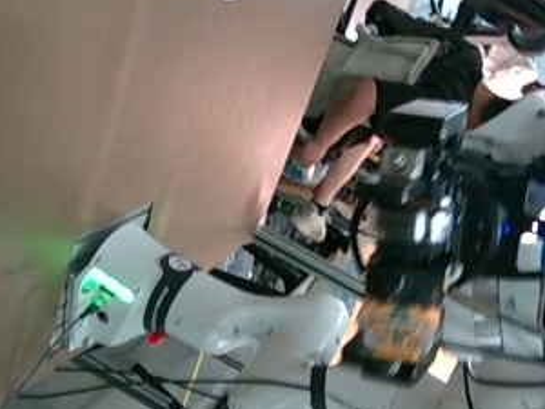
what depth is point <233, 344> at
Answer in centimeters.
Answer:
About 111.3 cm.
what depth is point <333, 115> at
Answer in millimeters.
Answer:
Approximately 2271 mm.
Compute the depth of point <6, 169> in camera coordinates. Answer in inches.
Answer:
It's about 33.8 in away.
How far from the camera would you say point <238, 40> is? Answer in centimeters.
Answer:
Depth: 122.9 cm.
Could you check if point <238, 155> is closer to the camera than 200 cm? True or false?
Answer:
True
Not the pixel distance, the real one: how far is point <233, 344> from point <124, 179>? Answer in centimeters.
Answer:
I get 30.2 cm.
